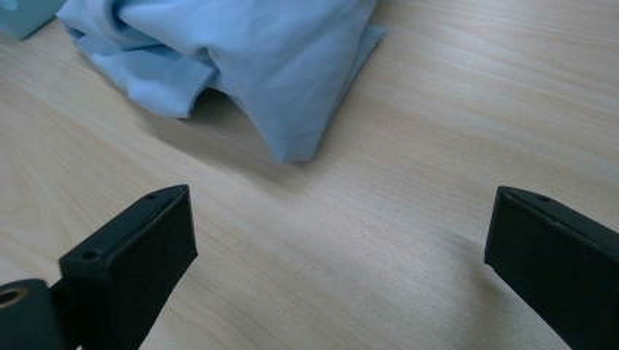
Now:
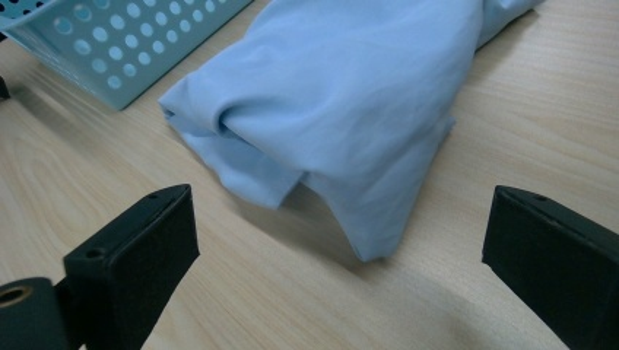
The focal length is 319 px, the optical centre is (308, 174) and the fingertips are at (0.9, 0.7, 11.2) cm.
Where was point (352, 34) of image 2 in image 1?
out of view
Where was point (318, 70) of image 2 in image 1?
out of view
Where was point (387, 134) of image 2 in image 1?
[296, 13]
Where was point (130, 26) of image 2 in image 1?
out of view
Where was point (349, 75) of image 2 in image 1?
out of view
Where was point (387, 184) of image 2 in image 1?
[299, 70]
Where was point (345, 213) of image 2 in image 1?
[251, 101]
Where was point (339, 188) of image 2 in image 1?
[240, 68]
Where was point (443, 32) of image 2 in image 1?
out of view
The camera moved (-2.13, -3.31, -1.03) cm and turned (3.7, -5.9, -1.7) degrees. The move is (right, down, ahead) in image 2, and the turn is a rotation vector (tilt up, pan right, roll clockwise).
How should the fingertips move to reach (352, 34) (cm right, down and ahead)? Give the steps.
Match in image 1: out of view, so can't triangulate
Depth ~ 17.4 cm
Right of the camera = (x - centre x) * depth / focal length = (352 - 308) * 17.4 / 319 = 2.4 cm
Down from the camera = (y - centre y) * depth / focal length = (34 - 174) * 17.4 / 319 = -7.6 cm
From the fingertips = (right, down, depth) - fingertips = (2.4, -7.6, 17.4) - (0.9, 0.7, 11.2) = (1.5, -8.3, 6.2) cm
Between the fingers? no
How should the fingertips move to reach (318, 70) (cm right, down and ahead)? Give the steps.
Match in image 1: out of view, so can't triangulate
Depth ~ 14.5 cm
Right of the camera = (x - centre x) * depth / focal length = (318 - 308) * 14.5 / 319 = 0.5 cm
Down from the camera = (y - centre y) * depth / focal length = (70 - 174) * 14.5 / 319 = -4.7 cm
From the fingertips = (right, down, depth) - fingertips = (0.5, -4.7, 14.5) - (0.9, 0.7, 11.2) = (-0.4, -5.4, 3.3) cm
Between the fingers? no
